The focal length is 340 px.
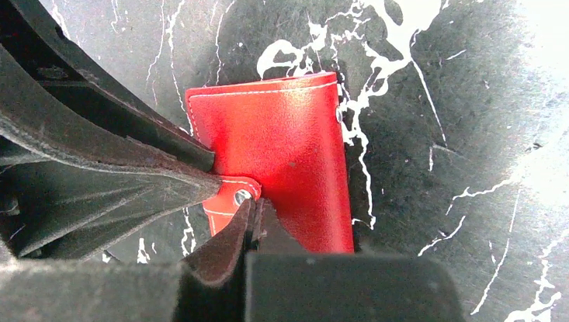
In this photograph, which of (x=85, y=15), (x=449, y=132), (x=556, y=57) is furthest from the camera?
(x=85, y=15)

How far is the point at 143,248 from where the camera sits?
0.246m

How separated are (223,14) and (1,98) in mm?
103

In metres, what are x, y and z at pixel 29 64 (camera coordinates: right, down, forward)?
(-0.070, -0.027, 0.090)

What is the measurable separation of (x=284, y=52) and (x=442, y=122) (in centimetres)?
6.7

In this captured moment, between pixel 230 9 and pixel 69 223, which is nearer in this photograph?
pixel 69 223

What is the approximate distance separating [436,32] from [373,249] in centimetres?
9.4

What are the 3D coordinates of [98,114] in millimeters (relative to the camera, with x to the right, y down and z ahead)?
(-63, -16, 111)

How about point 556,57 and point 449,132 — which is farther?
point 449,132

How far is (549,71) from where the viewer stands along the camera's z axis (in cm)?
10.4

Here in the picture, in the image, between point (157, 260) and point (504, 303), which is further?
point (157, 260)

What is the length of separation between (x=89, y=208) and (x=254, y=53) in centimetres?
8.9

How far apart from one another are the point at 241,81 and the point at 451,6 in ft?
0.285

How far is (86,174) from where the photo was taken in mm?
105

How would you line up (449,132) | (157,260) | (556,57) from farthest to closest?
1. (157,260)
2. (449,132)
3. (556,57)

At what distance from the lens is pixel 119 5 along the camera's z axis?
0.557 feet

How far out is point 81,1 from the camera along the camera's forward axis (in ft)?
0.594

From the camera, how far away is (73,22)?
19.0cm

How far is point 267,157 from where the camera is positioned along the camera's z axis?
14.3 centimetres

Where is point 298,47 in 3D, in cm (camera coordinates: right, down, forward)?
(0.5, -4.6, 13.6)

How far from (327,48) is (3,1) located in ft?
0.326

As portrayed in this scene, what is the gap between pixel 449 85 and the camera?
0.117m

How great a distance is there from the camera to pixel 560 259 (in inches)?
4.79
